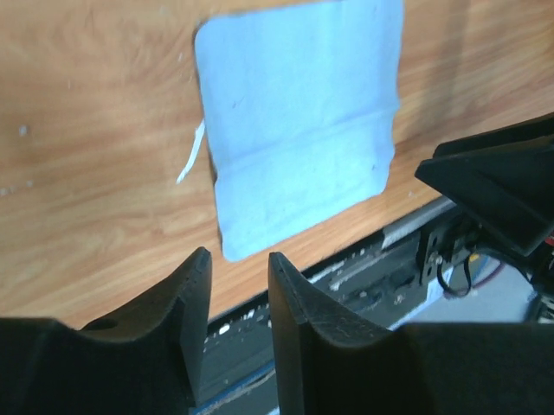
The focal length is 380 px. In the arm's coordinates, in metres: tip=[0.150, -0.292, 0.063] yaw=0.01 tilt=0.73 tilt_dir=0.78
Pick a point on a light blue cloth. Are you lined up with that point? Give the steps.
Light blue cloth: pixel (299, 62)
Spot straight below the gripper: (180, 211)
Gap right in the image ≈ 0.069 m
Gap up in the image ≈ 0.072 m
Image right, in the arm's axes = (cos(yaw), sin(yaw)) = (cos(0.01), sin(0.01)) = (1.000, 0.010)
Image up, in the arm's axes = (-sin(yaw), cos(yaw)) = (-0.010, 1.000)
Move = gap right × image right + gap up × image up = 0.069 × (1.000, 0.010) + 0.072 × (-0.010, 1.000) = (0.068, 0.073) m
Target = tip + move = (0.150, -0.292) + (0.068, 0.073) = (0.218, -0.219) m
Distance to move = √(0.068² + 0.073²) = 0.100 m
Lined up (within 0.02 m)? 0.100 ≥ 0.02, so no
